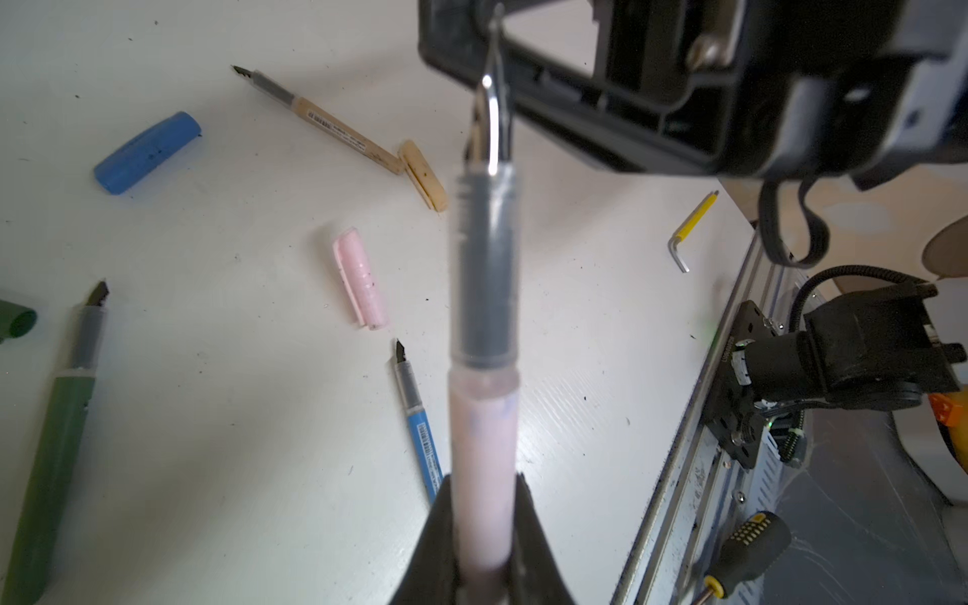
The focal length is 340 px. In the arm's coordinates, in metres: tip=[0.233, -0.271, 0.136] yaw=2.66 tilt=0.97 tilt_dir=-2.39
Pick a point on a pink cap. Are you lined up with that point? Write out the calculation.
Pink cap: pixel (361, 278)
Spot straight below the gripper: (385, 481)
Error right in the image ≈ -0.031 m
Error up in the image ≈ 0.109 m
Image right, in the arm's axes = (cos(yaw), sin(yaw)) = (cos(2.66), sin(2.66)) = (-0.886, 0.463)
Image up, in the arm's axes = (-sin(yaw), cos(yaw)) = (-0.463, -0.886)
Move = error right * image right + error up * image up = -0.031 * (-0.886, 0.463) + 0.109 * (-0.463, -0.886) = (-0.023, -0.111) m
New position = tip + move = (0.233, -0.271) + (-0.023, -0.111) = (0.210, -0.382) m
Distance to move = sqrt((-0.023)^2 + (-0.111)^2) = 0.113 m
Lined up (within 0.02 m)? 0.113 >= 0.02, so no
